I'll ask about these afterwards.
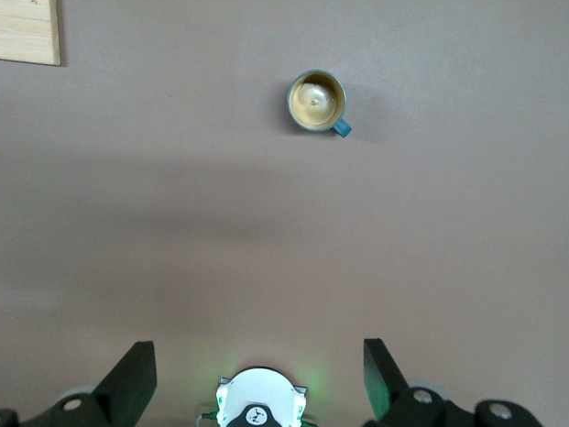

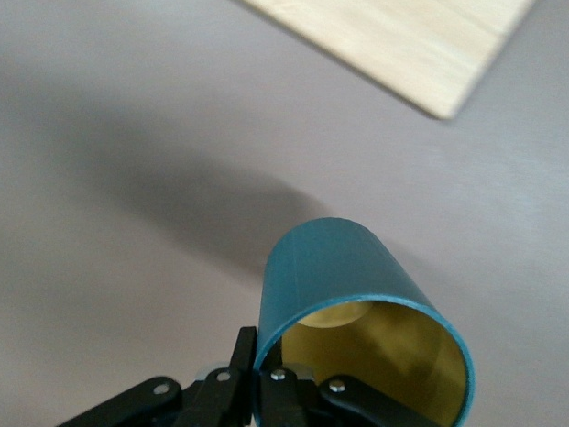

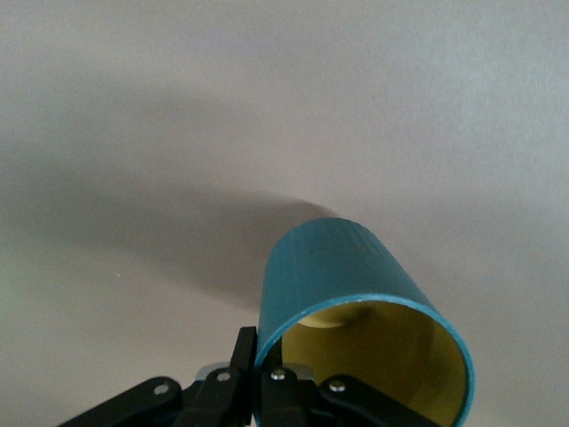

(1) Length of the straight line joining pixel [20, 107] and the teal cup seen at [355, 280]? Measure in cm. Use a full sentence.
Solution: Pixel [20, 107] and the teal cup seen at [355, 280] are 26.0 cm apart.
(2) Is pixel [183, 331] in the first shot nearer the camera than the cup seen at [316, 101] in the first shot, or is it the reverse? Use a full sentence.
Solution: Pixel [183, 331] in the first shot and the cup seen at [316, 101] in the first shot differ in depth, and the closer of them is the cup seen at [316, 101] in the first shot.
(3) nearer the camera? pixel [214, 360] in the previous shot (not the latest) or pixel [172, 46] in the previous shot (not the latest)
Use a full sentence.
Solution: The nearer to the camera, of pixel [214, 360] in the previous shot (not the latest) and pixel [172, 46] in the previous shot (not the latest), is pixel [172, 46] in the previous shot (not the latest).
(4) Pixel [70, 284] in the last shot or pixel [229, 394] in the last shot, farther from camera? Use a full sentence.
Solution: Measured from the camera, the farther of pixel [70, 284] in the last shot and pixel [229, 394] in the last shot is pixel [70, 284] in the last shot.
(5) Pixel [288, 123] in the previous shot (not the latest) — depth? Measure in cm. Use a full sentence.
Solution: The camera is separated from pixel [288, 123] in the previous shot (not the latest) by 28.0 cm.
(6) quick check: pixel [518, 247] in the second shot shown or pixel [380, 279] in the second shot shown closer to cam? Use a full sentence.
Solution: Of pixel [518, 247] in the second shot shown and pixel [380, 279] in the second shot shown, the lower depth value goes to pixel [380, 279] in the second shot shown.
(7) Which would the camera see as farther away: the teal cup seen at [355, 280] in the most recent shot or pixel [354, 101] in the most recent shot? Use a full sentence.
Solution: Of the teal cup seen at [355, 280] in the most recent shot and pixel [354, 101] in the most recent shot, the one farther from the camera is pixel [354, 101] in the most recent shot.
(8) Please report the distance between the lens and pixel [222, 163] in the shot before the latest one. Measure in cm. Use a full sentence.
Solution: The photo places pixel [222, 163] in the shot before the latest one at a depth of 29.2 cm.
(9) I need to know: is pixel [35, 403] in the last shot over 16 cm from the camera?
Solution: Yes
